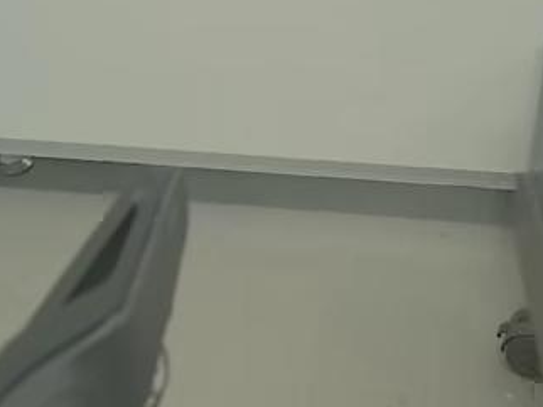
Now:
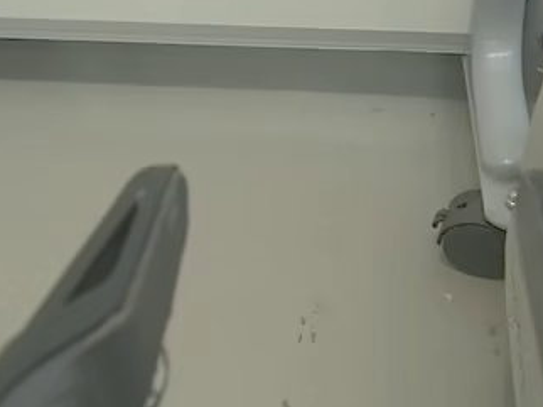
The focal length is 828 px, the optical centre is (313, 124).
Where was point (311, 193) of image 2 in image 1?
[392, 305]
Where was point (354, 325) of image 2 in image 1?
out of view
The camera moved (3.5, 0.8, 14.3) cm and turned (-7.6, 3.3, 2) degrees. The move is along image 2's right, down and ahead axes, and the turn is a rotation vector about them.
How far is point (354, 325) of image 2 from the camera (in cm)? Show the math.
Match in image 1: out of view, so can't triangulate
Depth by eye ≈ 55.5 cm
